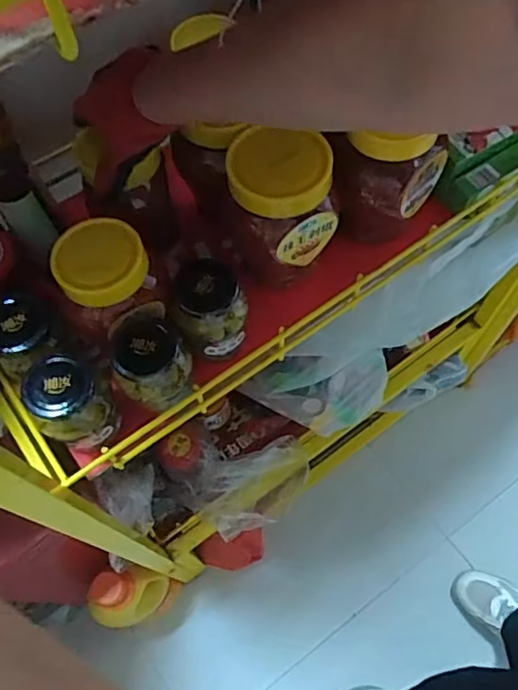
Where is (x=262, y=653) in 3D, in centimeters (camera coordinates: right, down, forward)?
(0.6, 58.6, 106.1)

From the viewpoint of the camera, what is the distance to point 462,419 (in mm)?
1298

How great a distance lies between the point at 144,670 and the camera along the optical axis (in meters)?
1.04

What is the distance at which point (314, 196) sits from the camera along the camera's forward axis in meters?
0.50

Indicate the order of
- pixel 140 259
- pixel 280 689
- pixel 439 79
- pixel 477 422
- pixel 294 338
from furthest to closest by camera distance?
pixel 477 422 > pixel 280 689 > pixel 294 338 > pixel 140 259 > pixel 439 79

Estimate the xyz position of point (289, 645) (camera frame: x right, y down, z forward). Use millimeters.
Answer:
(59, 572, 1064)

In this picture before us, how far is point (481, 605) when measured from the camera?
1056 millimetres

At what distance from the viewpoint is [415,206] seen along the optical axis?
60.4 centimetres

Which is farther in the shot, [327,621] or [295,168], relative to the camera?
[327,621]

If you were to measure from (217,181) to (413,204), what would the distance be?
0.20 meters

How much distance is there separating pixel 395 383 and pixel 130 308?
1.925 ft

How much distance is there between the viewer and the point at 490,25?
0.24 metres

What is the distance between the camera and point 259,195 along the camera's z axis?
499mm

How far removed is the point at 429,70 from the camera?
273 millimetres

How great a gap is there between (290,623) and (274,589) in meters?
0.07

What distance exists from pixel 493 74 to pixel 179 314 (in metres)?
0.33

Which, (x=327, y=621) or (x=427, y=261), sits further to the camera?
(x=327, y=621)

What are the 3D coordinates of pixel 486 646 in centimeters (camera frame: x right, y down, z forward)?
(41.9, 55.5, 102.1)

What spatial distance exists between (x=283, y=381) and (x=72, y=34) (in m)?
0.59

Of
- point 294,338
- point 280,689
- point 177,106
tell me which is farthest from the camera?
point 280,689

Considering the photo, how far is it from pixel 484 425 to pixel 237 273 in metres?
0.89

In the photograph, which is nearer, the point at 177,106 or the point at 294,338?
the point at 177,106

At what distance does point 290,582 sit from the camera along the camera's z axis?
1115mm
